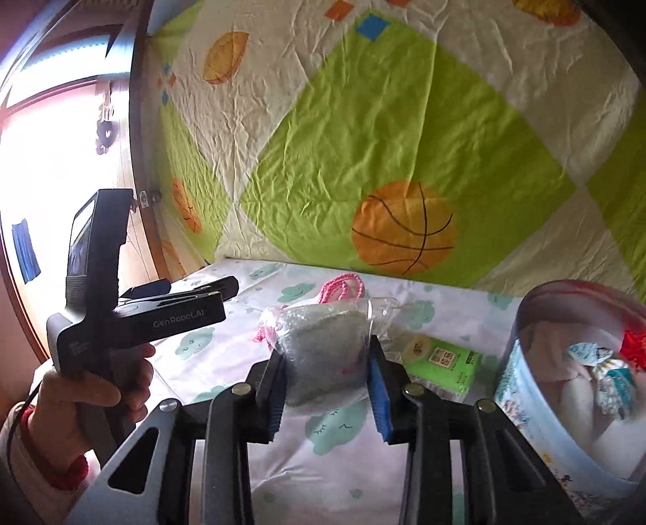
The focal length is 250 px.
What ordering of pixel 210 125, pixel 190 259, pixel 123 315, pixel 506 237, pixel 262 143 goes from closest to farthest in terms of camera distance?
pixel 123 315, pixel 506 237, pixel 262 143, pixel 210 125, pixel 190 259

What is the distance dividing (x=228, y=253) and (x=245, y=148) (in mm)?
278

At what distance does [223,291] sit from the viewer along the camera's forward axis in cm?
19.0

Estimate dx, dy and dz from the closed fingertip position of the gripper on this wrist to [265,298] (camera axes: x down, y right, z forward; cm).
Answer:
(-0.5, -9.5, 25.2)

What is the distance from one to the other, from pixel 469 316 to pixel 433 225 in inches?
4.95

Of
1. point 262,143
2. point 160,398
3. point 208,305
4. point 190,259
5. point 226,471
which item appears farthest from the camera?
point 190,259

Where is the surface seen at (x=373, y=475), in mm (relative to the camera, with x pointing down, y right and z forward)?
(134, 32, 126)

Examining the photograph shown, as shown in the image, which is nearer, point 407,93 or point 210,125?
point 407,93

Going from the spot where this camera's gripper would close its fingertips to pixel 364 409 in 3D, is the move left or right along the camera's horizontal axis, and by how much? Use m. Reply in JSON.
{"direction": "right", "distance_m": 0.031}

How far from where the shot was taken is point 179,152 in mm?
483

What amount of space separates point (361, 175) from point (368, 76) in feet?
0.459

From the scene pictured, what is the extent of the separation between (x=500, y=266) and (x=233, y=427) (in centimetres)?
36.0

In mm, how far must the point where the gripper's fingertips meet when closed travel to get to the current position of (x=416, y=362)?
101

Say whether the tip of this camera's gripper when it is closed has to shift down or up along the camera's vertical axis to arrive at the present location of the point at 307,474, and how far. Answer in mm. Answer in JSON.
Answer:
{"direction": "down", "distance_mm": 100}

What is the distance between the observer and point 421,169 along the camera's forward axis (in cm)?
26.2

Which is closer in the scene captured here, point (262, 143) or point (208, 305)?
point (208, 305)

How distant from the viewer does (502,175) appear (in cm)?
21.6

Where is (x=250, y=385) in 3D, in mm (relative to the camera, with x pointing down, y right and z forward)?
(38, -26, 78)

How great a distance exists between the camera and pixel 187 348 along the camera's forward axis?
0.902ft

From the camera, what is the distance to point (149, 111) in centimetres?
48.6

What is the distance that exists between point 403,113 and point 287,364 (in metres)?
0.293

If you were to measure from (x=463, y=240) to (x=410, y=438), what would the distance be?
292 mm

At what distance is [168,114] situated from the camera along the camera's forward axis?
1.472 feet

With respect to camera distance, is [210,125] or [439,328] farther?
[210,125]

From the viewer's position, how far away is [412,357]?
0.195 metres

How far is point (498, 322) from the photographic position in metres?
0.248

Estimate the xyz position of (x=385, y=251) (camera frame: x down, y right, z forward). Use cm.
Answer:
(-3.9, 8.7, 35.3)
